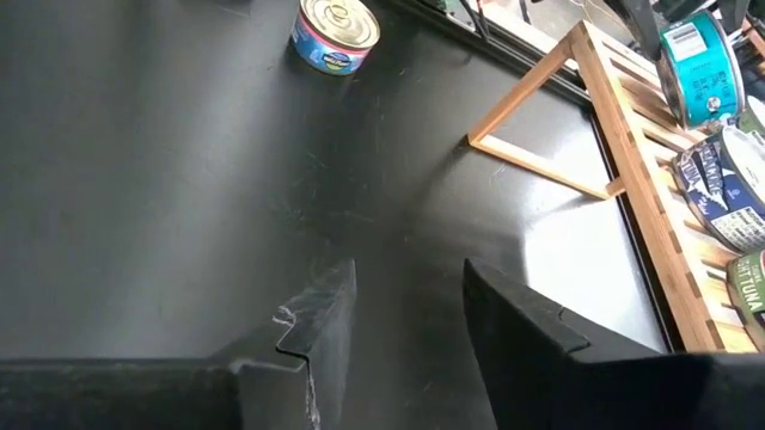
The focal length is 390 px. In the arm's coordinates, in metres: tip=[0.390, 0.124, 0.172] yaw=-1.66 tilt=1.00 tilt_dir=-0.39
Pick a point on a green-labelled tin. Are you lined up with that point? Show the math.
Green-labelled tin: pixel (739, 270)
Where the gripper would land if lowered vertically: (276, 385)
Gap right in the image ≈ 0.226 m
Gap up in the image ≈ 0.052 m
Image right, in the arm's axes = (cos(yaw), sin(yaw)) = (cos(-1.66), sin(-1.66)) = (-0.089, -0.996)
Image up, in the arm's axes = (-sin(yaw), cos(yaw)) = (0.996, -0.089)
Move = gap right · image right + gap up · image up = 0.226 · (-0.089, -0.996) + 0.052 · (0.996, -0.089) = (0.032, -0.230) m
Goal = tip + move = (0.390, 0.124) + (0.032, -0.230) = (0.422, -0.106) m
Length of the move = √(0.032² + (-0.230)²) = 0.232 m
Lined up (within 0.02 m)? 0.232 ≥ 0.02, so no
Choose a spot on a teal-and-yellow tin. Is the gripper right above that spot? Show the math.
Teal-and-yellow tin: pixel (699, 73)
Where the gripper would land if lowered vertically: (276, 385)
Gap right in the image ≈ 0.220 m
Gap up in the image ≈ 0.184 m
Image right, in the arm's axes = (cos(yaw), sin(yaw)) = (cos(-1.66), sin(-1.66)) = (-0.089, -0.996)
Image up, in the arm's axes = (-sin(yaw), cos(yaw)) = (0.996, -0.089)
Move = gap right · image right + gap up · image up = 0.220 · (-0.089, -0.996) + 0.184 · (0.996, -0.089) = (0.164, -0.235) m
Goal = tip + move = (0.390, 0.124) + (0.164, -0.235) = (0.554, -0.111) m
Length of the move = √(0.164² + (-0.235)²) = 0.287 m
Lined up (within 0.02 m)? 0.287 ≥ 0.02, so no
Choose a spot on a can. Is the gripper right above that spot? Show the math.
Can: pixel (336, 29)
Where the gripper would land if lowered vertically: (276, 385)
Gap right in the image ≈ 0.001 m
Gap up in the image ≈ 0.315 m
Image right, in the arm's axes = (cos(yaw), sin(yaw)) = (cos(-1.66), sin(-1.66)) = (-0.089, -0.996)
Image up, in the arm's axes = (-sin(yaw), cos(yaw)) = (0.996, -0.089)
Move = gap right · image right + gap up · image up = 0.001 · (-0.089, -0.996) + 0.315 · (0.996, -0.089) = (0.314, -0.029) m
Goal = tip + move = (0.390, 0.124) + (0.314, -0.029) = (0.704, 0.095) m
Length of the move = √(0.314² + (-0.029)²) = 0.315 m
Lined up (within 0.02 m)? 0.315 ≥ 0.02, so no
